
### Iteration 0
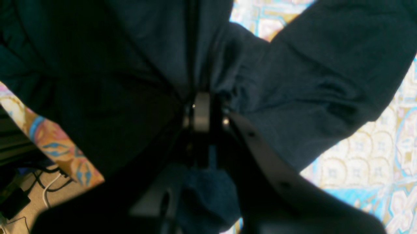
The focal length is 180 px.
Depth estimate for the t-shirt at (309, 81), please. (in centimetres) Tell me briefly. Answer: Roughly 15.5 cm.
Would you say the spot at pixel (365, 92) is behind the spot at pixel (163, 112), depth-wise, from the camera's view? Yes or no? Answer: Yes
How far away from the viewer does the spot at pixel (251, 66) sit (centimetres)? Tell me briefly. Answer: Roughly 15.0 cm from the viewpoint.

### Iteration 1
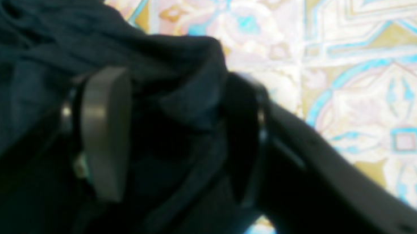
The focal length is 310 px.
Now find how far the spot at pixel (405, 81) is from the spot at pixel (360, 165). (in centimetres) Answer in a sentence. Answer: It comes to 4.9 cm.
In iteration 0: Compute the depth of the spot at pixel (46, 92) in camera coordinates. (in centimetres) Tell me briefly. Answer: 14.4 cm, roughly.
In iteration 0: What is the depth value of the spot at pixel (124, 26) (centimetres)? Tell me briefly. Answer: Maybe 14.8 cm.
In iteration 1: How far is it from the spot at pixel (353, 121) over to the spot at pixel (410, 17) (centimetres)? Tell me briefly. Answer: Just about 6.3 cm.
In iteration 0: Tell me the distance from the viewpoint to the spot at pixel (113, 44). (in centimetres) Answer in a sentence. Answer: The spot at pixel (113, 44) sits about 14.9 cm away.
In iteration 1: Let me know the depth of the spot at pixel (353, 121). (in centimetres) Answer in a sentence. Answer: It's roughly 17.2 cm from the lens.
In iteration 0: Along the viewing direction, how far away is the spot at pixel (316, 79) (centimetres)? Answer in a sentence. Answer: I'd say 15.5 cm.
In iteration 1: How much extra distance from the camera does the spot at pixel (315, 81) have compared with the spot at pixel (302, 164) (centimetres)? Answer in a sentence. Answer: My estimate is 10.5 cm.
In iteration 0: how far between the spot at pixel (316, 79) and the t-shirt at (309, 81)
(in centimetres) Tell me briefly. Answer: 0.7 cm or so.
